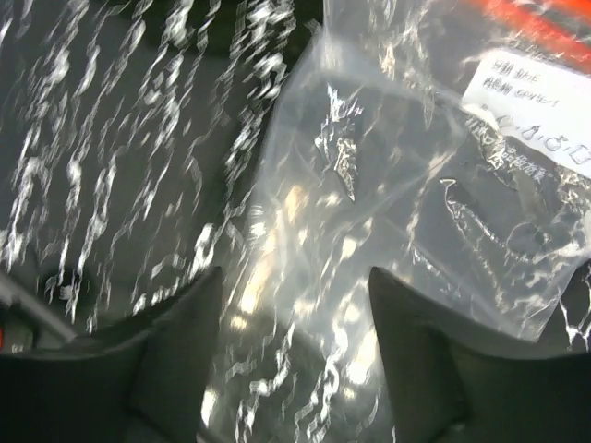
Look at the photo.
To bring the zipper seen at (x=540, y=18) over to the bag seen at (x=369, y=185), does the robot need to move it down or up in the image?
Down

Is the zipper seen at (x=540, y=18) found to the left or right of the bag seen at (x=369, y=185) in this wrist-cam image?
Right

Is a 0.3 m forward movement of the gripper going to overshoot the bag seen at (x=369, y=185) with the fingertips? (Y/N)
Y

